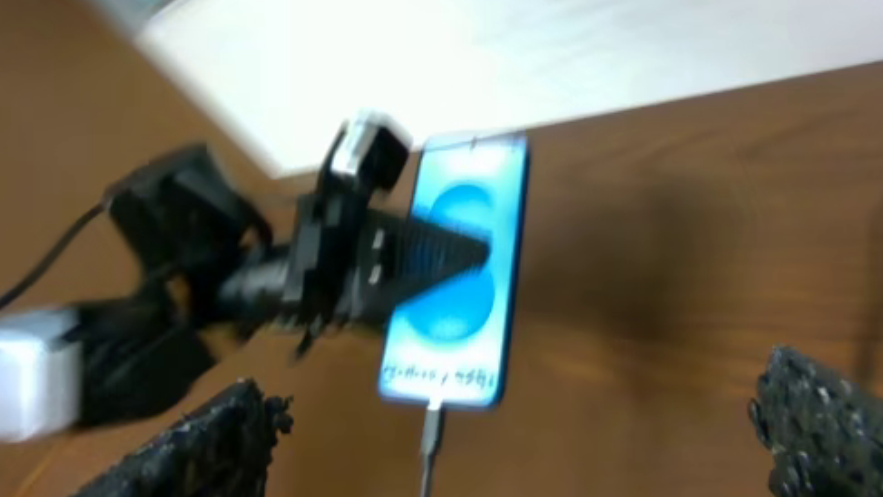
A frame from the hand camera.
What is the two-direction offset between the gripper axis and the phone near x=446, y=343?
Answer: Left 26 millimetres, down 135 millimetres
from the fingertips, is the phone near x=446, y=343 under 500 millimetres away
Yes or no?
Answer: Yes
